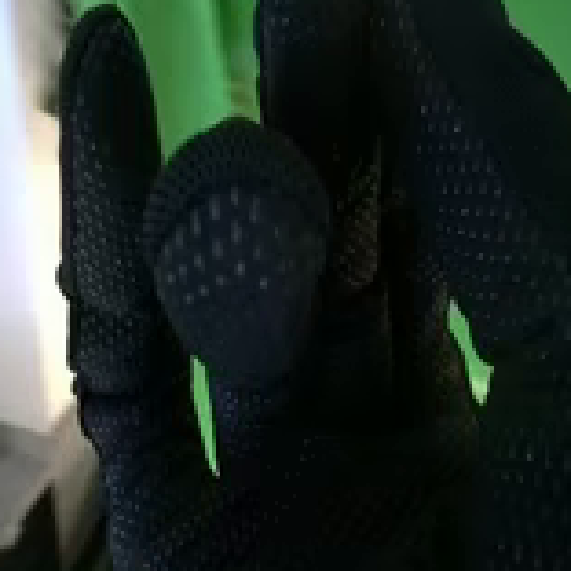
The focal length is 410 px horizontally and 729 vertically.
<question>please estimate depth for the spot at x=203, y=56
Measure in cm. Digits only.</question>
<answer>74.4</answer>
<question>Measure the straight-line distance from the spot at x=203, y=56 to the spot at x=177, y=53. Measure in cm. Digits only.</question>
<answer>4.7</answer>
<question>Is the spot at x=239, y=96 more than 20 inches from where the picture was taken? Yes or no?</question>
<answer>Yes</answer>
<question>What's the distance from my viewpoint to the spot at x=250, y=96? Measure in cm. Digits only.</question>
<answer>74.8</answer>
